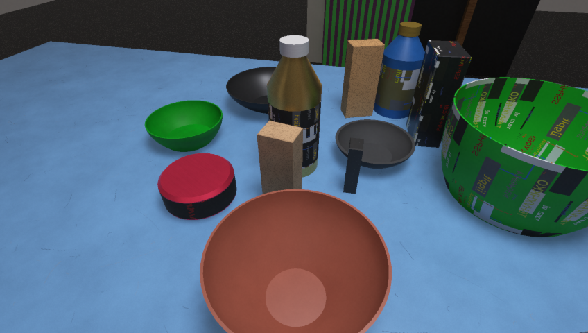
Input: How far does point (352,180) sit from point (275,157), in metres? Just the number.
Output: 0.101
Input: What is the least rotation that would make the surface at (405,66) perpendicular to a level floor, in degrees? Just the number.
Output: 0
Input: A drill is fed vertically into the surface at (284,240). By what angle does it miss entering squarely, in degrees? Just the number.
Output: 51
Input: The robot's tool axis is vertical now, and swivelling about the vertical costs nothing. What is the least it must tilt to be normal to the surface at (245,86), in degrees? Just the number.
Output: 43
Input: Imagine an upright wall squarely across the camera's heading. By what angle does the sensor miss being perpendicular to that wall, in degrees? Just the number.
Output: 51
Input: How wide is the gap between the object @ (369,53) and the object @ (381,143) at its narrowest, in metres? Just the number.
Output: 0.052
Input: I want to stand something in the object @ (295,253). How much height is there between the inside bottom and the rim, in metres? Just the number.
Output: 0.062
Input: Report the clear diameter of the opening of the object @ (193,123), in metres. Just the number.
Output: 0.105
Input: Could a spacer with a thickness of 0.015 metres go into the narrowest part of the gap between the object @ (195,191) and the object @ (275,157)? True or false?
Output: true
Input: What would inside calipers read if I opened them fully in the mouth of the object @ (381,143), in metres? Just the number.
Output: 0.097
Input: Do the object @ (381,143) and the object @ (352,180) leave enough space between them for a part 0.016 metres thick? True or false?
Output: false
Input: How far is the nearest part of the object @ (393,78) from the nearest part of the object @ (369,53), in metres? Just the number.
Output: 0.010
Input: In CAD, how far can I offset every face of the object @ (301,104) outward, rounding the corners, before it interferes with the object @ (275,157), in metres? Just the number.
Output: 0.020
